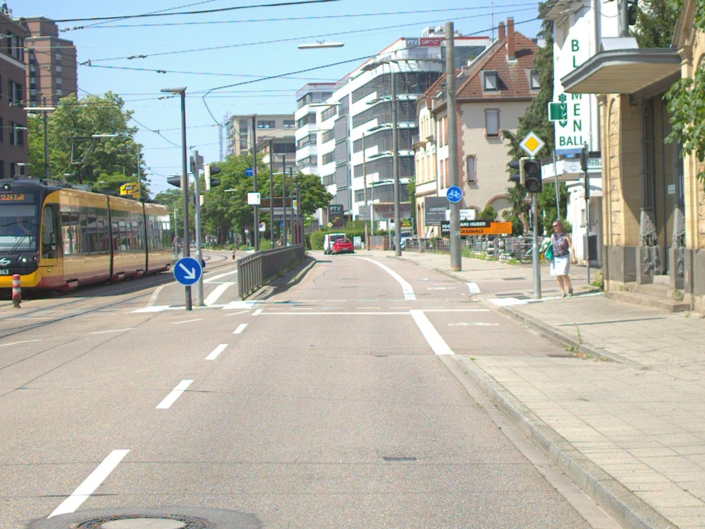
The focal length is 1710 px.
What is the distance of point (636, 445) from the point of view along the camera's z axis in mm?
11925

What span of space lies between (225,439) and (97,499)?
2961mm

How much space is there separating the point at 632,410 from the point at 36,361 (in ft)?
33.3

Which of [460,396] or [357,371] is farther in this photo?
[357,371]

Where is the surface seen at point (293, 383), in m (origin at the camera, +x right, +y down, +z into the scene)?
(-0.62, 1.23, 17.94)

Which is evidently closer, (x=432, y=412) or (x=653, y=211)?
(x=432, y=412)

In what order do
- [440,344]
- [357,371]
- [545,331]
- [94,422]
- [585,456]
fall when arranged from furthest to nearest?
1. [545,331]
2. [440,344]
3. [357,371]
4. [94,422]
5. [585,456]

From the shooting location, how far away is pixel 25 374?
66.4ft

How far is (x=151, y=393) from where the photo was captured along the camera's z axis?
1695 cm

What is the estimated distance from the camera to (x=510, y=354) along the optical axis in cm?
2269

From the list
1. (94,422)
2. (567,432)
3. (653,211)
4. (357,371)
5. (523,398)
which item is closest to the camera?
(567,432)

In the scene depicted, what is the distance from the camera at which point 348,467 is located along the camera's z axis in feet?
38.0

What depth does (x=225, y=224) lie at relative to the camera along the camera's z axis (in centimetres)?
3616

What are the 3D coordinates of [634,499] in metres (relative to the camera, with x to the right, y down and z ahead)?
(1.57, 1.30, 9.56)

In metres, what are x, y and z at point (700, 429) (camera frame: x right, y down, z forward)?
(2.57, 1.21, 12.68)

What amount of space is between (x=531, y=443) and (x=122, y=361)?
960 cm

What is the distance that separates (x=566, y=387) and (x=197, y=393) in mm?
3616

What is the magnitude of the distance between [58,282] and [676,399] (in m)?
35.7

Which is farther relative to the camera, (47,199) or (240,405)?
(47,199)

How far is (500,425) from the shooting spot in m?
14.2

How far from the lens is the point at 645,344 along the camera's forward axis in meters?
23.0

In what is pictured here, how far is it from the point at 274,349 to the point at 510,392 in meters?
7.77

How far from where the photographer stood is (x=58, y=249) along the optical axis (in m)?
49.1
